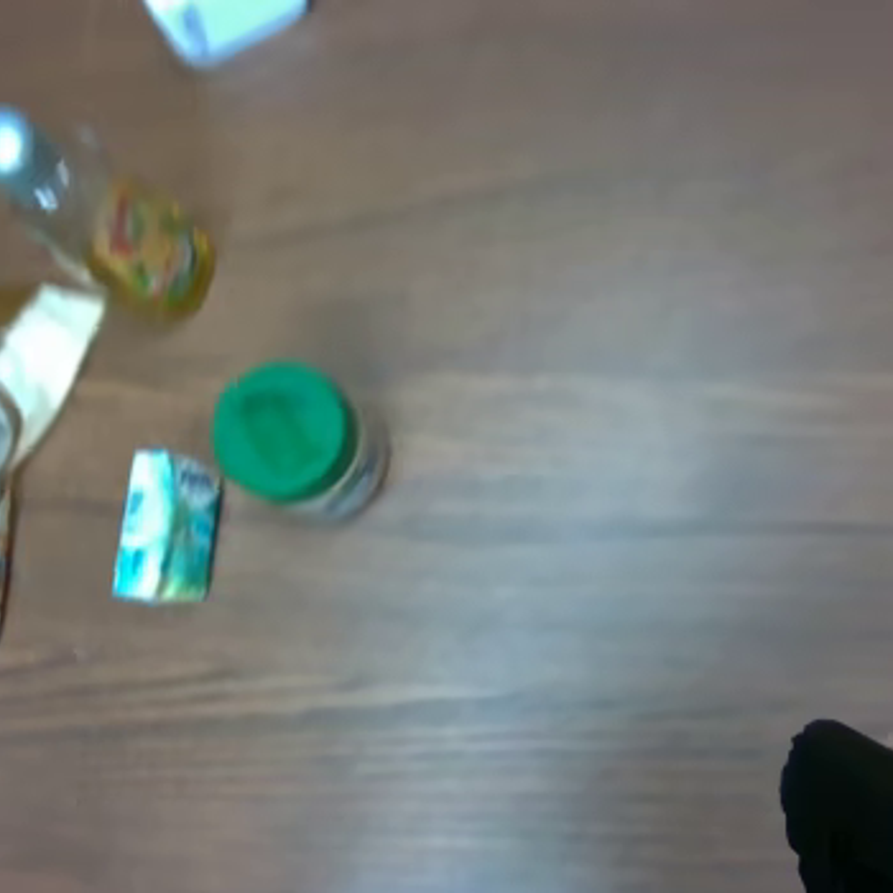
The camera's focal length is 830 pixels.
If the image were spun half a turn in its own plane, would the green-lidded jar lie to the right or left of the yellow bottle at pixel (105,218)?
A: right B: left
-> B
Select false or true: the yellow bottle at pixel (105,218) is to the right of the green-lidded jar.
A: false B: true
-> A
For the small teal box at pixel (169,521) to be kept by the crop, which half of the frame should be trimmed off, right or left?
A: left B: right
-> B
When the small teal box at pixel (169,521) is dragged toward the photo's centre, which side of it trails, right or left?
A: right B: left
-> B
